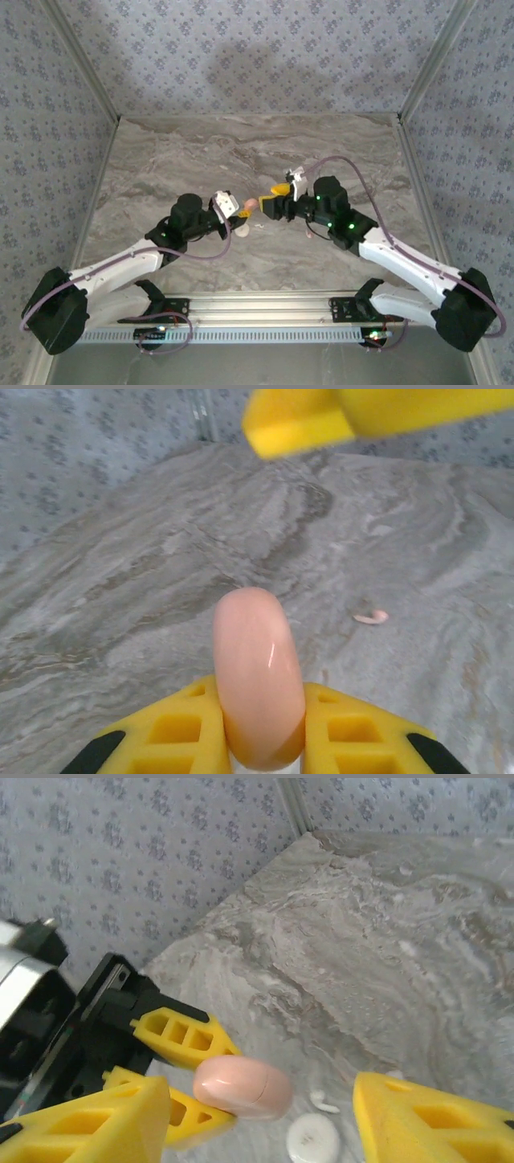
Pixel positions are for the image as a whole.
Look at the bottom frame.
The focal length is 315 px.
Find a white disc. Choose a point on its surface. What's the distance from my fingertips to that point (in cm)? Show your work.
Where the fingertips would meet: at (261, 1089), depth ≈ 9.3 cm
White disc: at (313, 1140), depth ≈ 27.9 cm
Forward = object depth − fingertip depth = 27.9 − 9.3 = 18.6 cm
Right of the fingertips ≈ 4.9 cm
Down from the fingertips ≈ 11.6 cm
Straight-line distance = √(forward² + right² + down²) = √(18.6² + 4.9² + 11.6²) = 22.5 cm
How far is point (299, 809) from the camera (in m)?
0.79
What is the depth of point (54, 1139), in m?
0.06
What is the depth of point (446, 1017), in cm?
32.3
